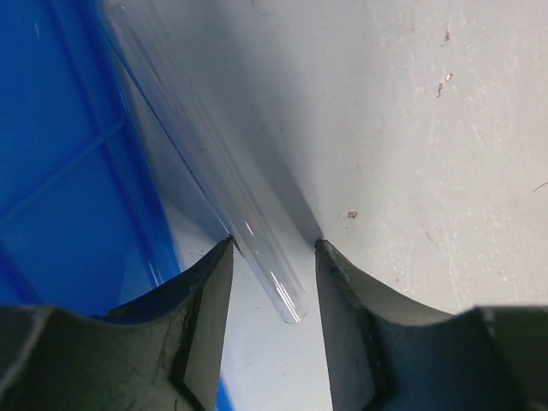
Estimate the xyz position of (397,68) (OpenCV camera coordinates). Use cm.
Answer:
(3.9, -4.5, 10.7)

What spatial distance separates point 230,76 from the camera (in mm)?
110

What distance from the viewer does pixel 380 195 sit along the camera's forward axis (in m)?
0.135

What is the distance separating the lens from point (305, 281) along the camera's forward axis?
0.163m

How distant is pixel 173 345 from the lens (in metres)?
0.066

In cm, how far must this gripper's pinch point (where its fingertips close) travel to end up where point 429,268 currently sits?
7.4

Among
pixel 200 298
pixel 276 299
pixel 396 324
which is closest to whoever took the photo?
pixel 396 324

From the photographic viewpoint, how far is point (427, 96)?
0.112 meters

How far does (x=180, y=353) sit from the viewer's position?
0.231 feet

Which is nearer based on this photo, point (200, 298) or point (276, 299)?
point (200, 298)

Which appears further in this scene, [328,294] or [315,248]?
[315,248]

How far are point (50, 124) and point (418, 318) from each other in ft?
0.319

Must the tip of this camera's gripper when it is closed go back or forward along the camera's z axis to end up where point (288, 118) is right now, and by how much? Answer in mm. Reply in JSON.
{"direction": "back", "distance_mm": 32}

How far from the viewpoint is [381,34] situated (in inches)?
4.02

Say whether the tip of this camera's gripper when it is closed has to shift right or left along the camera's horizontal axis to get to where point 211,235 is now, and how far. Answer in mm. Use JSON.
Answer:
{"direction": "left", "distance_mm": 27}

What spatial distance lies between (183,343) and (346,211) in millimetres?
87

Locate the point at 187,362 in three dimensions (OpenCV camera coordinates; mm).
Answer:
(-20, 35, 76)

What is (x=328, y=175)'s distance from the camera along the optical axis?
0.130 metres

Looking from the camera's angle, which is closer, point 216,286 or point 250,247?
point 216,286

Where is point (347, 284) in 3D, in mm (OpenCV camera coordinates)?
(19, 21, 92)

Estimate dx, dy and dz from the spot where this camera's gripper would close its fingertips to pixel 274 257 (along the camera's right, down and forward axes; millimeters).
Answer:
(1, 5, 5)

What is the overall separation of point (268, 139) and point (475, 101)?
0.236ft

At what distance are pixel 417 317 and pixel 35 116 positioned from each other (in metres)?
0.097

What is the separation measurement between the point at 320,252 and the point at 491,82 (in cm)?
8.2

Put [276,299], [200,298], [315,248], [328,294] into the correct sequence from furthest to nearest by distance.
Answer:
[276,299] > [315,248] > [328,294] > [200,298]

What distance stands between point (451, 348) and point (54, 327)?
0.045 m

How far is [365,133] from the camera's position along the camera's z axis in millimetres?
120
